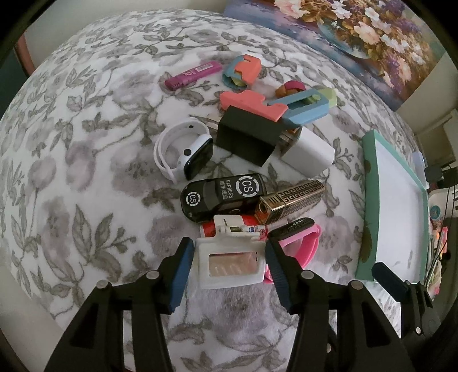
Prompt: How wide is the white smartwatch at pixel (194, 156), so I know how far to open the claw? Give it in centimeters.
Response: 5.1 cm

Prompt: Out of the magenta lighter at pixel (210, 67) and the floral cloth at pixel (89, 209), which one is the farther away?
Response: The magenta lighter

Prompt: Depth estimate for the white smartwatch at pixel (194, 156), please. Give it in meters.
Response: 0.130 m

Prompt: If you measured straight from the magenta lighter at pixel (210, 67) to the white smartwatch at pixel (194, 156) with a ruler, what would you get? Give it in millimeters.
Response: 150 mm

